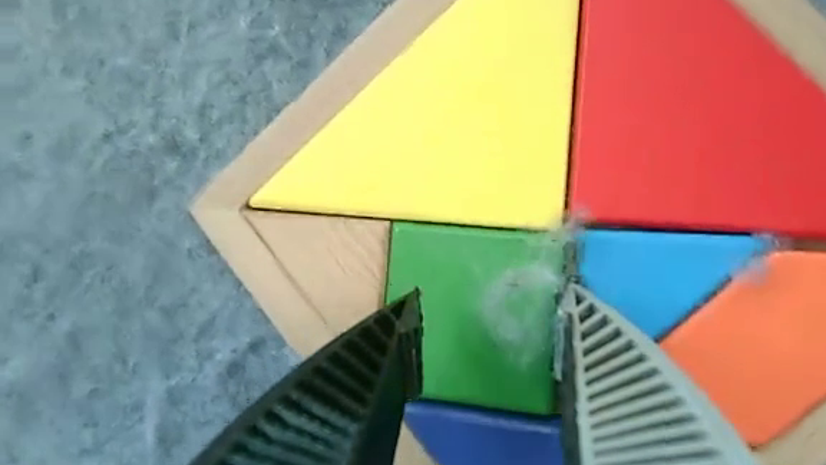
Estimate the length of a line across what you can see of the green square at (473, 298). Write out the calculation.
Physical span ≈ 3.6 cm
Opposite edges: (466, 404), (478, 228)
Span in the image = √((478 - 466)² + (404 - 228)²) = 176 px
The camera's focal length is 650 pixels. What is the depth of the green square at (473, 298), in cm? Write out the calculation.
Distance = focal length · physical span / span in the image = 650 · 3.6 / 176 = 13.3 cm
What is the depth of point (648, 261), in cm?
12.1
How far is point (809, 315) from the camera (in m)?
0.113
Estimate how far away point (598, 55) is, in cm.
12.3
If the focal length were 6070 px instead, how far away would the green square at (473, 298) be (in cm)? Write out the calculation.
Distance = focal length · physical span / span in the image = 6070 · 3.6 / 176 = 124.2 cm
